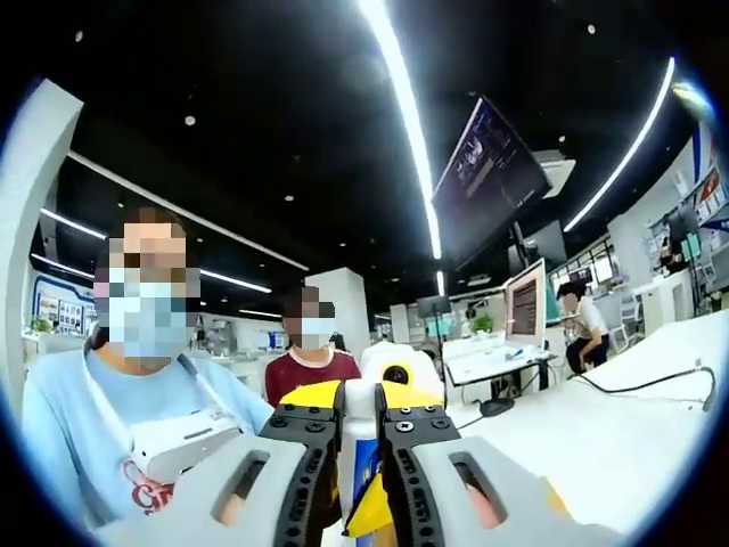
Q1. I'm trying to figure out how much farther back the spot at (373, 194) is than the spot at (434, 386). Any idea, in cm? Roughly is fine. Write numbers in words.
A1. two hundred eighty-seven centimetres

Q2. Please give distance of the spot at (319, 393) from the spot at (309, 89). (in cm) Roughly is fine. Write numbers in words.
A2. two hundred nineteen centimetres

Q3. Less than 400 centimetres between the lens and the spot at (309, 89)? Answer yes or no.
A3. yes

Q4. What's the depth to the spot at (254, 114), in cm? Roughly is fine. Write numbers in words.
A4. one hundred sixty-seven centimetres

